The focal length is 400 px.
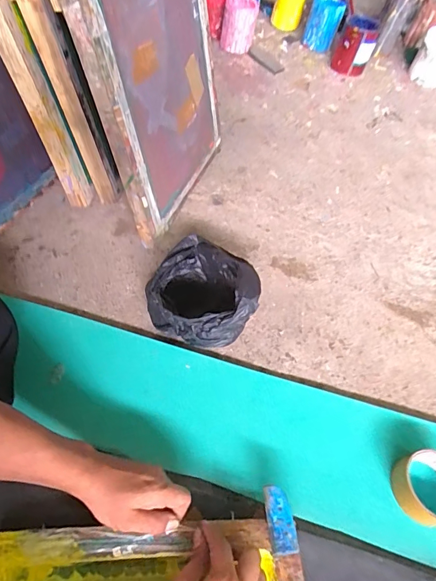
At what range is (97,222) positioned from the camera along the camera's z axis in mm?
778

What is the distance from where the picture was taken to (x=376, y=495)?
22.50 inches

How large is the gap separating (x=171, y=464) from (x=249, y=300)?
25.0 centimetres

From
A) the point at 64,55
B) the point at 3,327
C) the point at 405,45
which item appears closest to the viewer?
the point at 3,327

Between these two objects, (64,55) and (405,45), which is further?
(405,45)

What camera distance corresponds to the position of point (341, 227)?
86.8 cm

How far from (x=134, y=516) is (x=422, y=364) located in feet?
1.71

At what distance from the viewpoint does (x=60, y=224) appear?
2.509ft

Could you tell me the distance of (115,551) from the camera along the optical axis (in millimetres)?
473

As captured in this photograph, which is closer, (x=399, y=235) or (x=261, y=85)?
(x=399, y=235)

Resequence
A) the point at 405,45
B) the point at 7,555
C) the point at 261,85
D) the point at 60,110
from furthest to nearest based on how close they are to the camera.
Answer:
1. the point at 405,45
2. the point at 261,85
3. the point at 60,110
4. the point at 7,555

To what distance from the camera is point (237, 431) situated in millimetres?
599

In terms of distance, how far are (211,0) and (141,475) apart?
1259 millimetres

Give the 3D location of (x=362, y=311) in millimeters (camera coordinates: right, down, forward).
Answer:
(263, 36, 757)

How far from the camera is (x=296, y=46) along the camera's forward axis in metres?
1.25

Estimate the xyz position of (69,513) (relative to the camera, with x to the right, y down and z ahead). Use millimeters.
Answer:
(-189, 281, 515)

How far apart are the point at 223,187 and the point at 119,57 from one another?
0.39 m

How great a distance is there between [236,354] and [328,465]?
0.20 meters

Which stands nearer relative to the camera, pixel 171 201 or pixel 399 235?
pixel 171 201

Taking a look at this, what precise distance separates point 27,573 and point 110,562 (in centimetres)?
9.3

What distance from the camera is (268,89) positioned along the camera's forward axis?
1109mm

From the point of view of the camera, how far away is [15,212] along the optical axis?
738mm

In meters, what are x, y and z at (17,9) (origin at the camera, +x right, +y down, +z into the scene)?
(-0.279, -0.391, 0.508)
